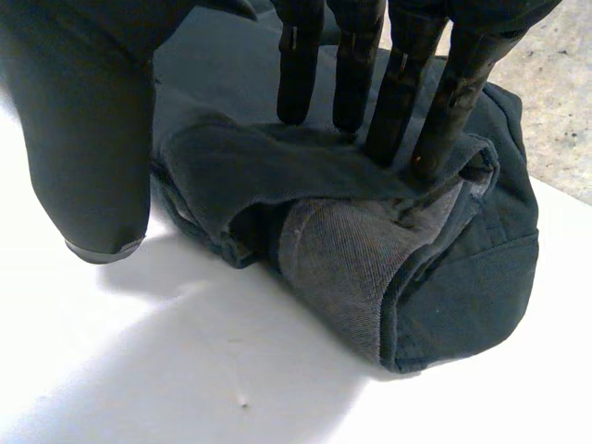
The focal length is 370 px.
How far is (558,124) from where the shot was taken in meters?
0.536

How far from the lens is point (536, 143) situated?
0.557 m

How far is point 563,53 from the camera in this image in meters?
0.514

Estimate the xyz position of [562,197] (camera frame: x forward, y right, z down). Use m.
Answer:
(0.509, 0.381, -0.030)

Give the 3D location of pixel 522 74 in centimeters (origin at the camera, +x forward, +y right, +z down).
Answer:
(54.7, 34.7, -21.9)

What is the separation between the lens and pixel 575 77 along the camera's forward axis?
51.2cm

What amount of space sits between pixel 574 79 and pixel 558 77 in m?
0.020

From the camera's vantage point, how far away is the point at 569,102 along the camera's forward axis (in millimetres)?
522

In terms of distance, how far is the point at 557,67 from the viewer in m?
0.521

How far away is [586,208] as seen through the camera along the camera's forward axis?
0.499 m

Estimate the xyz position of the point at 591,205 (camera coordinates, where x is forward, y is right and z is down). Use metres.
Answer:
(0.536, 0.444, -0.020)

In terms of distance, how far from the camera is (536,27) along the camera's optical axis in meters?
0.524

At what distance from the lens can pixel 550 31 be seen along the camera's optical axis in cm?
51.6
